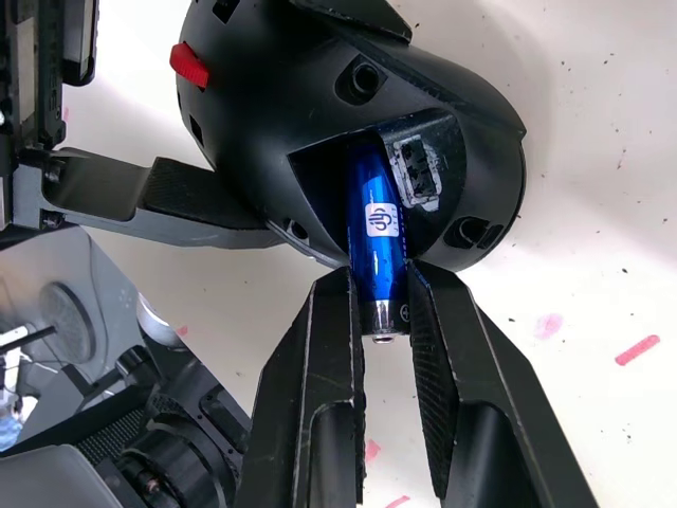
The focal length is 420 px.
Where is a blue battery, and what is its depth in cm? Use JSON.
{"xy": [377, 243], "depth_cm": 9.7}
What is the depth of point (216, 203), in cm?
10.9
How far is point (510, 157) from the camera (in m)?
0.094
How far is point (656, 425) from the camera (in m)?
0.104
